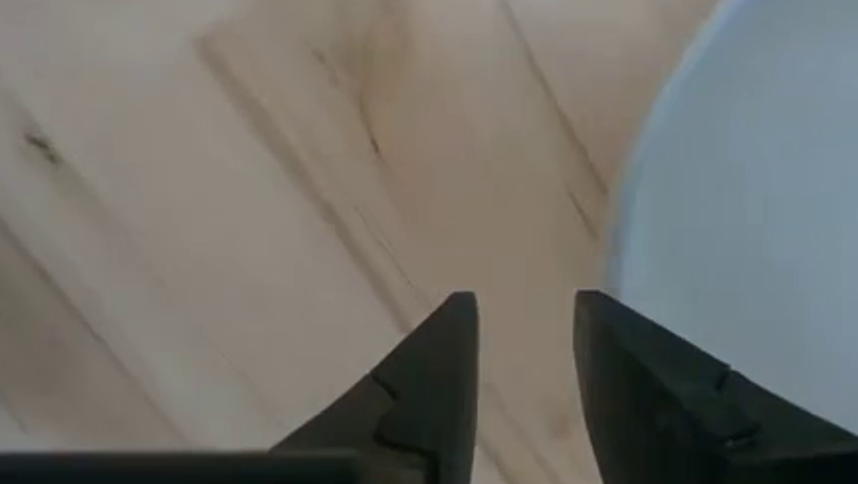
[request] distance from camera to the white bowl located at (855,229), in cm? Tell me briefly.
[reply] 17.7 centimeters.
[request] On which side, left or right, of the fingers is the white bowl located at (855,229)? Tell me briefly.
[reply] Right, no doubt.
